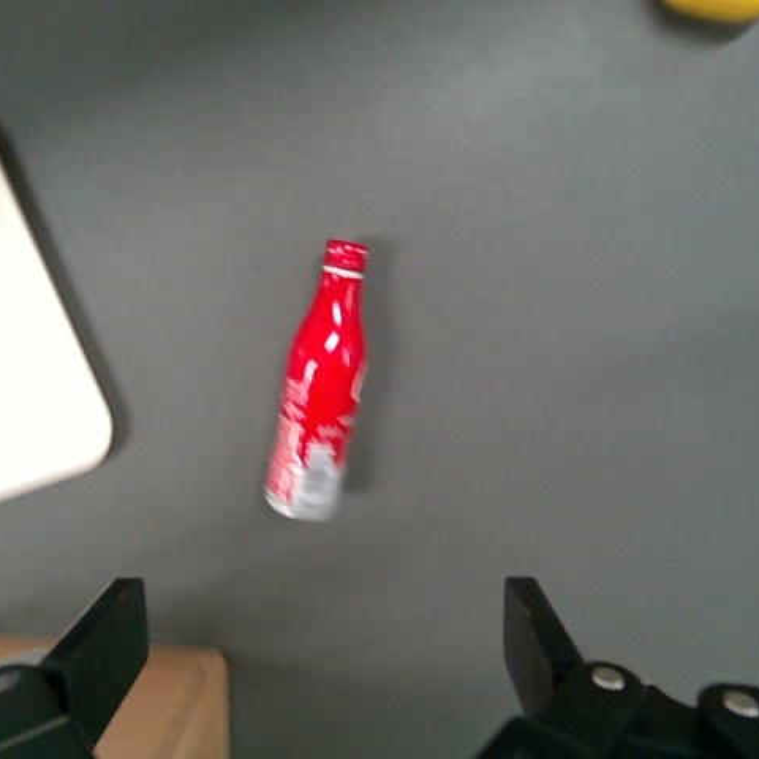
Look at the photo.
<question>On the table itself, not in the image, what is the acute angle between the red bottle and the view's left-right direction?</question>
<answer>Approximately 78 deg.</answer>
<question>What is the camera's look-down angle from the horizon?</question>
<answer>Approximately 78 deg.</answer>
